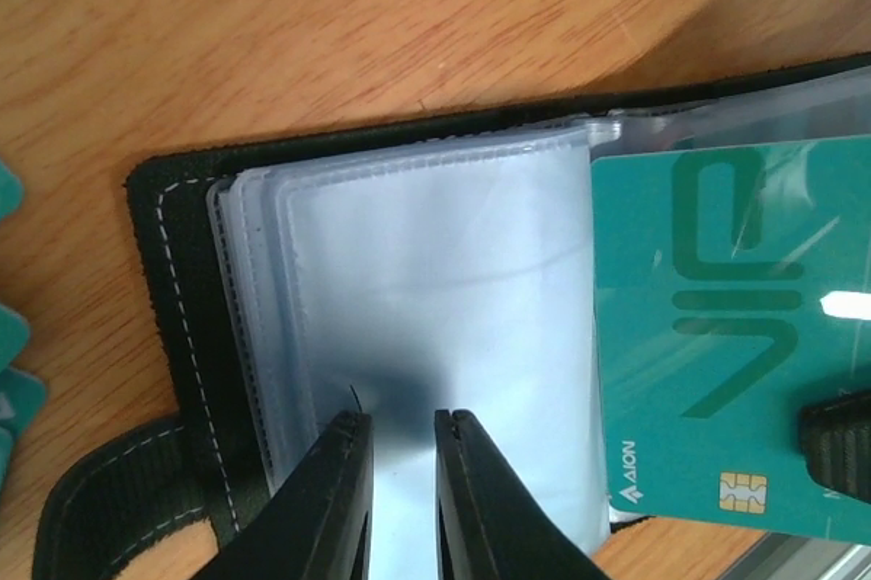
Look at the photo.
**Find the left/right offset of the teal credit card at 733,250 relative to the tips of the gripper. Roughly is fine.**
Approximately 5 cm right.

